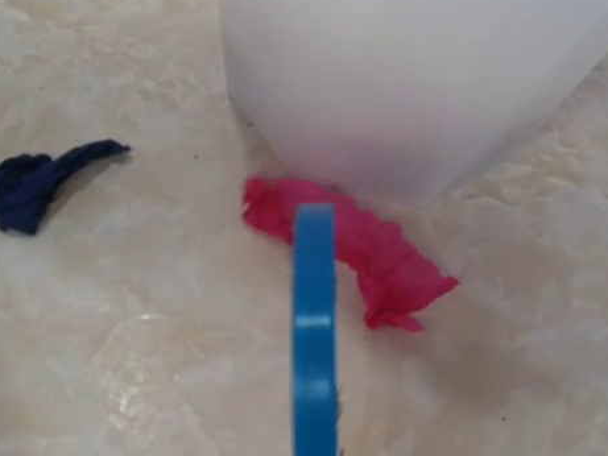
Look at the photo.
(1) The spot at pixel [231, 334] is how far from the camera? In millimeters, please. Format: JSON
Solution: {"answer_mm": 277}
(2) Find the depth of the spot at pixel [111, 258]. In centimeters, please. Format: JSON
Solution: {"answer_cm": 28.6}
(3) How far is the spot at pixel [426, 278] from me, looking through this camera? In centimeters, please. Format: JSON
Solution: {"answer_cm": 29.1}
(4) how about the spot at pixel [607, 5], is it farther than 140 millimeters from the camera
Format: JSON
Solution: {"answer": true}
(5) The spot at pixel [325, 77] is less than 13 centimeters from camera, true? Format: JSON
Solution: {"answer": false}
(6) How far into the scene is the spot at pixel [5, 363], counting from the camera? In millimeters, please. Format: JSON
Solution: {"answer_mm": 258}
